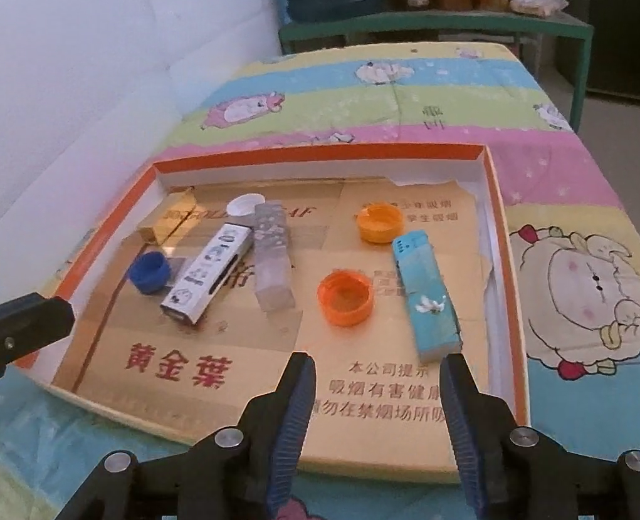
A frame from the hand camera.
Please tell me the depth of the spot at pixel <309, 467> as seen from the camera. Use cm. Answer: ~14.5 cm
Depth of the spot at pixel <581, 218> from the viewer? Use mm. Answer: ~233 mm
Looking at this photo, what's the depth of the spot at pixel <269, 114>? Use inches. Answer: ~17.6 in
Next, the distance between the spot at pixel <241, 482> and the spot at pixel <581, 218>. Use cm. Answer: ~27.4 cm
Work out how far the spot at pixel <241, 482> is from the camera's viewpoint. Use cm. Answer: ~7.0 cm
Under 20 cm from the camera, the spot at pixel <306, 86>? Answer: no
